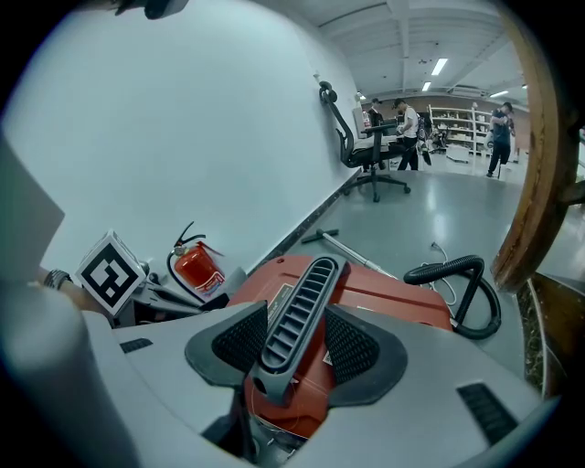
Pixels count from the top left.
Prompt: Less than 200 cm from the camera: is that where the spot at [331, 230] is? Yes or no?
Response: Yes

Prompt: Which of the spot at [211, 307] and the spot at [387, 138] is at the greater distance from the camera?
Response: The spot at [387, 138]

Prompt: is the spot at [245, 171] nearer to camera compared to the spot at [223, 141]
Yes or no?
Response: No

